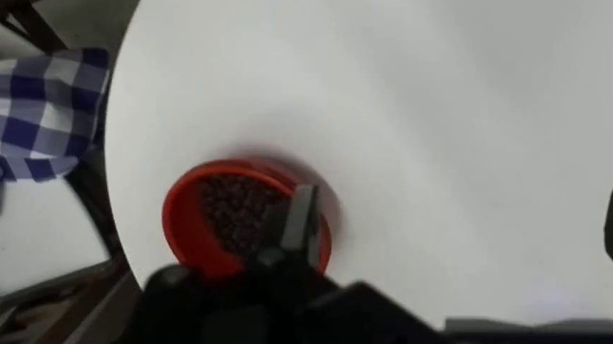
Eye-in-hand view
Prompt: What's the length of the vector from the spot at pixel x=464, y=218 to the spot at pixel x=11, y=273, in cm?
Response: ~105.5 cm

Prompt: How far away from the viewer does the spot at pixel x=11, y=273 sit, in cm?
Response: ~119.7 cm

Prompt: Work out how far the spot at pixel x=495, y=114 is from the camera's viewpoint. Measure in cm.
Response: ~43.7 cm

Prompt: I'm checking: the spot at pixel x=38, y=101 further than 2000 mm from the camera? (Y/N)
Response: N

